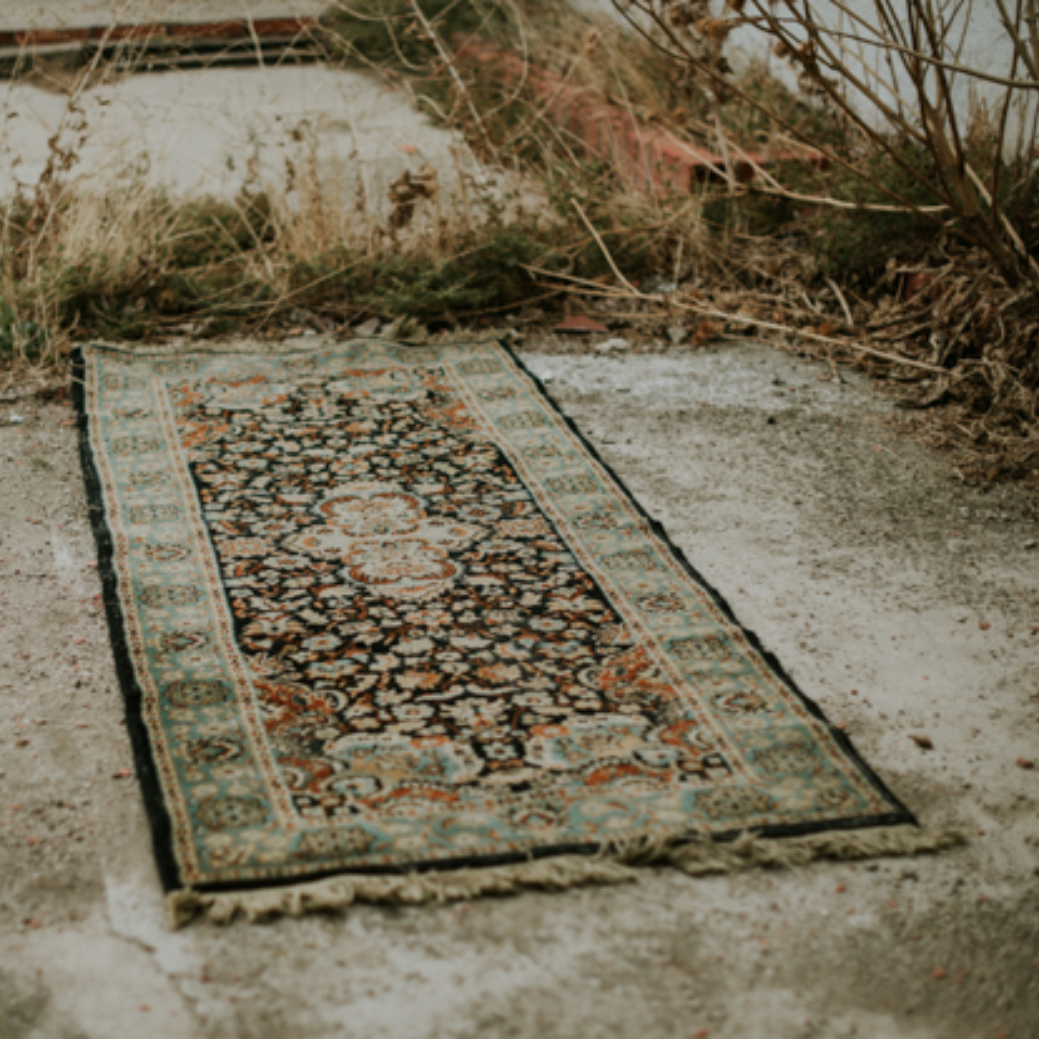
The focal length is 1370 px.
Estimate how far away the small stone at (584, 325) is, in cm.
534.8
